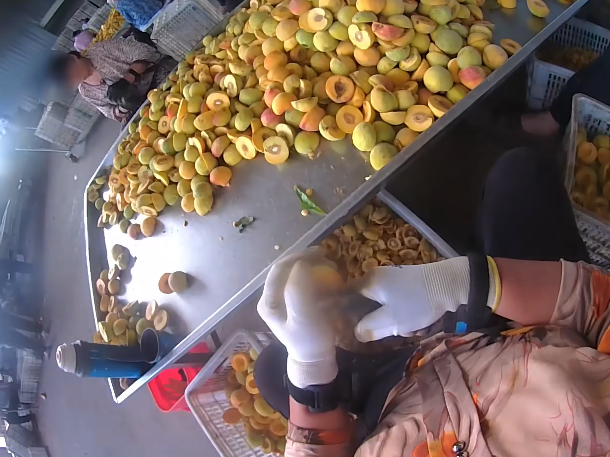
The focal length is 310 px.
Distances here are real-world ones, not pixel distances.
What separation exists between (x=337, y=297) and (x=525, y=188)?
35.2 centimetres

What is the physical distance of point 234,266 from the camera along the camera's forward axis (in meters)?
0.688

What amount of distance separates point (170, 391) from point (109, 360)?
46.4 centimetres

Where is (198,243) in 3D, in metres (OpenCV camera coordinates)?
(-0.282, 0.039, 0.775)

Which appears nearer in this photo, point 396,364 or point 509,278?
point 509,278

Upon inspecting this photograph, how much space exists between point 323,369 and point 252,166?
22.46 inches

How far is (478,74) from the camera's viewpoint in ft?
1.562

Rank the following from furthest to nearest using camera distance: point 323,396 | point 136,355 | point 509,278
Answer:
point 136,355 → point 323,396 → point 509,278

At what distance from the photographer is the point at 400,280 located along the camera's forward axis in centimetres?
28.4

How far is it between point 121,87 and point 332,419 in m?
1.581

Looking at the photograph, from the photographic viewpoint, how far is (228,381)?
0.891 m

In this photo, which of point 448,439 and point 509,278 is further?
point 509,278

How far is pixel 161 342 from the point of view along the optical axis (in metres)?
0.678

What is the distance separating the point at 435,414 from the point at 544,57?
1.214 m

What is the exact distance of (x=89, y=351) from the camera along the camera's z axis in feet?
1.916

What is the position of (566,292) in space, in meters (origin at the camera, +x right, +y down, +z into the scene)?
(0.258, 0.058, 0.213)

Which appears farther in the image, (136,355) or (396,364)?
(136,355)

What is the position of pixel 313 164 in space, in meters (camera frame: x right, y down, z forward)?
(0.019, -0.142, 0.665)

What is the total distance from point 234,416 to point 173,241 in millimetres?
592

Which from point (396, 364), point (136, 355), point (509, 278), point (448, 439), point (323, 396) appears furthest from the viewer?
point (136, 355)

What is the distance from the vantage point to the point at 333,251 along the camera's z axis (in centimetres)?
79.7

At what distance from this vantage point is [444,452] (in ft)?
0.603

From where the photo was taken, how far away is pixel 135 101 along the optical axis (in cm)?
129.1
